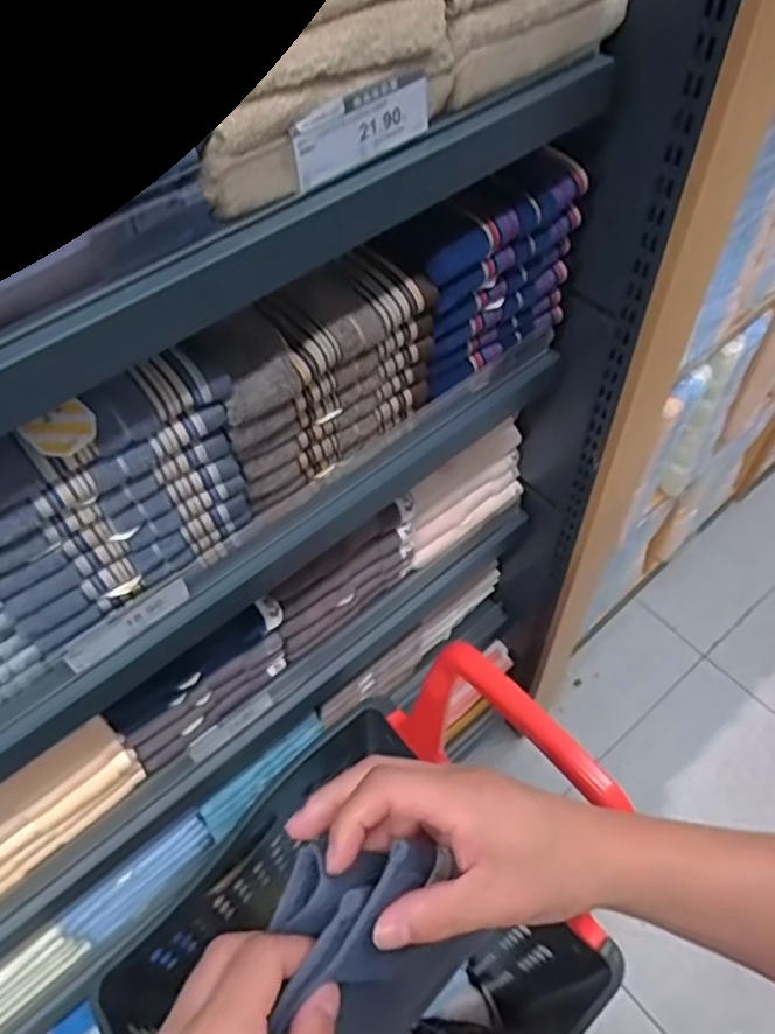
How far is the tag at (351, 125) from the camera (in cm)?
43.3
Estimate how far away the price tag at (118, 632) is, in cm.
56.7
